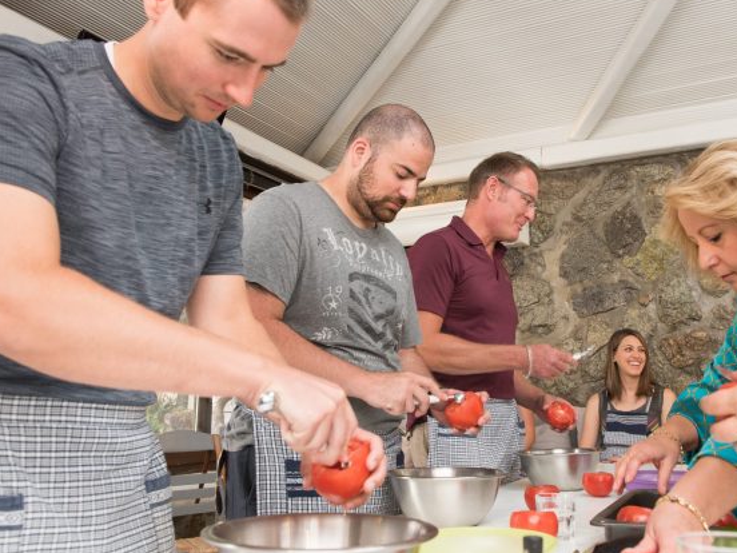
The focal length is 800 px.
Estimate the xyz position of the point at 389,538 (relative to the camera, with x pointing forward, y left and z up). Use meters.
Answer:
(1.11, -0.03, -0.36)

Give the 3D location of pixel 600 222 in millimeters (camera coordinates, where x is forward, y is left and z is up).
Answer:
(5220, -1526, 356)

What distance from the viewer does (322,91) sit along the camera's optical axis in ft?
16.6

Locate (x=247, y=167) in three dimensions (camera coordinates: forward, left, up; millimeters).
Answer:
(5015, 750, 678)

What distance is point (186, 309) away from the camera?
4.96 feet

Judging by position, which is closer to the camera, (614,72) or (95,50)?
(95,50)

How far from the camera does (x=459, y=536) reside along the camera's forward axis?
1.23 meters

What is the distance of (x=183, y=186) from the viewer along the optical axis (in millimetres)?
1332

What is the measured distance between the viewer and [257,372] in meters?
1.01

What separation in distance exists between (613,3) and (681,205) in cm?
312

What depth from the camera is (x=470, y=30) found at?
474cm

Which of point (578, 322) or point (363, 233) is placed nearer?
point (363, 233)

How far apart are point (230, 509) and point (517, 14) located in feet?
11.6

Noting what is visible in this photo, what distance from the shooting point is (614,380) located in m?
4.80

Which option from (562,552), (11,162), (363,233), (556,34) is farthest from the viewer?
(556,34)

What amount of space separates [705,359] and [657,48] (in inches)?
74.3

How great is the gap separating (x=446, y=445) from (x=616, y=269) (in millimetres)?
3003

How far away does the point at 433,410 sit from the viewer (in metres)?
2.13

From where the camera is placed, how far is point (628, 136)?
16.4 feet

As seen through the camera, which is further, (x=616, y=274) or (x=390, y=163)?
(x=616, y=274)

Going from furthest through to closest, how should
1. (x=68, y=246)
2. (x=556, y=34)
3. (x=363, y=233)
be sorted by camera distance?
(x=556, y=34) > (x=363, y=233) > (x=68, y=246)

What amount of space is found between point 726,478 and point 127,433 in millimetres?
914

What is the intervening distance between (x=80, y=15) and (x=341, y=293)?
8.08ft
